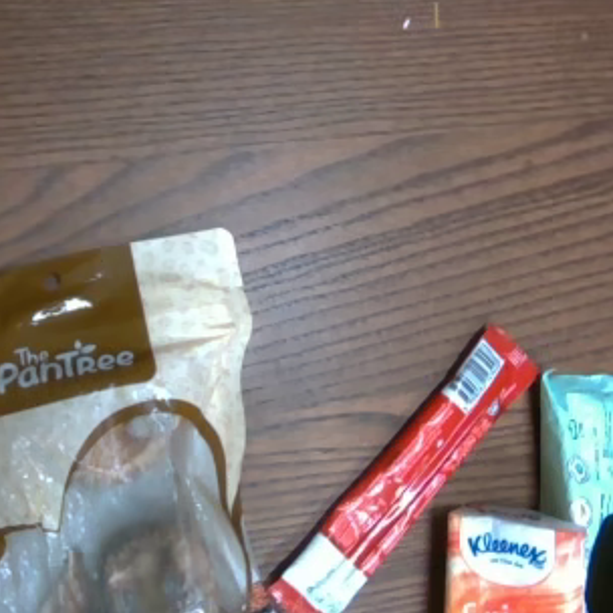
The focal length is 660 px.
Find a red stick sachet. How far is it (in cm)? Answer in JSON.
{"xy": [365, 523], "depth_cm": 28.6}
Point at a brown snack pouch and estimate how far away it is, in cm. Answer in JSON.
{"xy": [53, 388], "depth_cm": 25.3}
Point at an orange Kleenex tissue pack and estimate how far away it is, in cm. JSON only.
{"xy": [515, 583], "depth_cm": 26.7}
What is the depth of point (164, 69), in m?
0.298
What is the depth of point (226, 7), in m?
0.305
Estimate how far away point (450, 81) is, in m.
0.319
